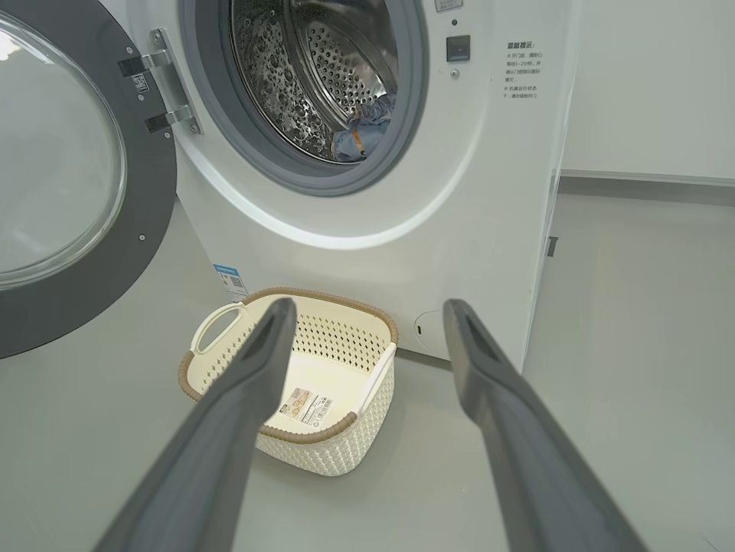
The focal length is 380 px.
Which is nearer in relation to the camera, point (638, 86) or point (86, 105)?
point (86, 105)

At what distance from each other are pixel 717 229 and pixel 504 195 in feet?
2.539

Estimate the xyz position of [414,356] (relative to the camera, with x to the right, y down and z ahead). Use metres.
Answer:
(0.083, 0.143, 0.667)

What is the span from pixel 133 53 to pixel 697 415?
905mm

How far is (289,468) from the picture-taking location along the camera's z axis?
53.1 cm

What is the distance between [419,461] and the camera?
51.5 cm

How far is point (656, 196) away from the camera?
99.5cm

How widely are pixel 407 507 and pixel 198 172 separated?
0.583 m

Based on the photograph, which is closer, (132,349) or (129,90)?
(129,90)

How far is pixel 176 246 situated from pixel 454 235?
3.117 feet

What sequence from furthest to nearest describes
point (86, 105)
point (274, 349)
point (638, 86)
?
point (638, 86)
point (86, 105)
point (274, 349)

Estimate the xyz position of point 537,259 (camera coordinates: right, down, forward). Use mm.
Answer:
(198, -19, 449)

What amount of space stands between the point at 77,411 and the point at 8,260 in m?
0.405

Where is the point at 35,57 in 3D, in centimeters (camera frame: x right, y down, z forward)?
(-35.7, -23.5, 39.2)

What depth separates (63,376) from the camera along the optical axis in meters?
0.738

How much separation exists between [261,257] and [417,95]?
0.381 meters

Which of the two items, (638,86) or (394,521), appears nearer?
(394,521)

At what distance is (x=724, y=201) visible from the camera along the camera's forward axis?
940 millimetres

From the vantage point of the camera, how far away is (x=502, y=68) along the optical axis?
0.350m

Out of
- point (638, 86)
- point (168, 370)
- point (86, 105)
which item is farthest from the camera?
point (638, 86)

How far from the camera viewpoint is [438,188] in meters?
0.459

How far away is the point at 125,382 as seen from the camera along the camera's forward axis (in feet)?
2.319

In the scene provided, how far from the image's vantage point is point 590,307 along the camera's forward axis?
716 mm
